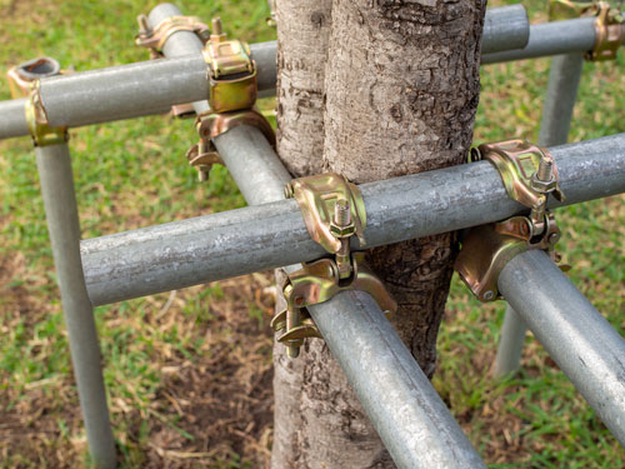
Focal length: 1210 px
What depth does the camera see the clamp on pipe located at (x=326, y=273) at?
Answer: Approximately 1.042 m.
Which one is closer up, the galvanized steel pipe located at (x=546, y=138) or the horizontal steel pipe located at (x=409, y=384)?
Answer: The horizontal steel pipe is the nearer one.
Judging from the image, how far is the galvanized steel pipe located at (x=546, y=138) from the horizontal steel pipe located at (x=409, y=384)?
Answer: Approximately 0.962 m.
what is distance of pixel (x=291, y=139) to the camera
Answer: The depth is 1.286 m.
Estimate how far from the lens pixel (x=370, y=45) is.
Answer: The depth is 1.051 m.
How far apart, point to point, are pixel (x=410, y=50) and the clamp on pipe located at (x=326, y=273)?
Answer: Approximately 0.205 m.
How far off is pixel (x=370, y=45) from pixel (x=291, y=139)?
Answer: 0.254 m or so.
